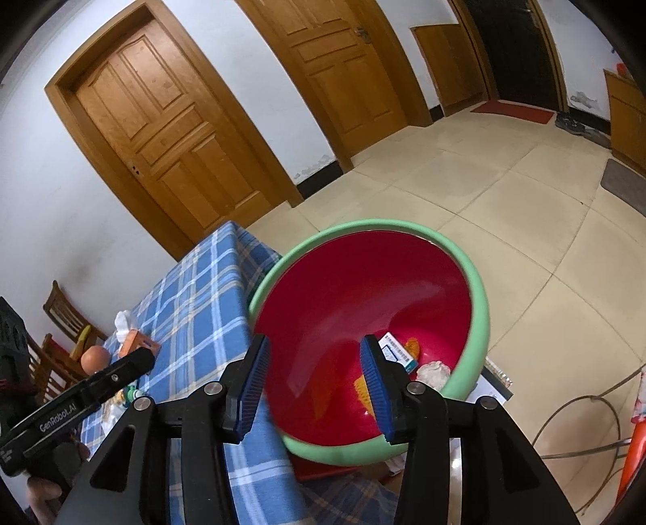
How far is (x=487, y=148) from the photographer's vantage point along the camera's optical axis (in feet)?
3.69

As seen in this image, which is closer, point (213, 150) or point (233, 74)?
point (233, 74)

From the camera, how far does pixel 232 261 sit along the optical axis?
33.2 centimetres

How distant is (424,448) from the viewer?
50 mm

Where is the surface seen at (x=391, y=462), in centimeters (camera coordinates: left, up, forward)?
(-10.8, -27.4, 28.1)

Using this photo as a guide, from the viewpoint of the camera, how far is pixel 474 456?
0.05 m

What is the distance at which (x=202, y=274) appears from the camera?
14.02 inches

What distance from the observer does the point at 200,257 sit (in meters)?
0.41

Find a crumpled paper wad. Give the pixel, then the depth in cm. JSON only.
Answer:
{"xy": [433, 370], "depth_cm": 31.4}

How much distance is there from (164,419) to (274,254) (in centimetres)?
45.3

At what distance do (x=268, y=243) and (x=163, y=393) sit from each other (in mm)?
1362

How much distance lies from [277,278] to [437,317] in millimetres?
225

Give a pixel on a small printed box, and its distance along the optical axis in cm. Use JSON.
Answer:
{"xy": [398, 352], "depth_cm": 36.5}

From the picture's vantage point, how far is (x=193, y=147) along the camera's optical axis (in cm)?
139.6

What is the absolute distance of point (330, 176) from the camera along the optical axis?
65.67 inches

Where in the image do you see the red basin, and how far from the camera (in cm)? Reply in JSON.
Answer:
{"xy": [477, 283], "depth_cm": 15.5}

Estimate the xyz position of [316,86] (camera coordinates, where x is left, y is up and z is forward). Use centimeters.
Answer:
(0.7, 137.8, 143.0)

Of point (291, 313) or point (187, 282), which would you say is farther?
point (187, 282)

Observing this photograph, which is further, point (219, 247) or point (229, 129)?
point (229, 129)

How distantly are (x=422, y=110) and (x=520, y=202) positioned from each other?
1.32m
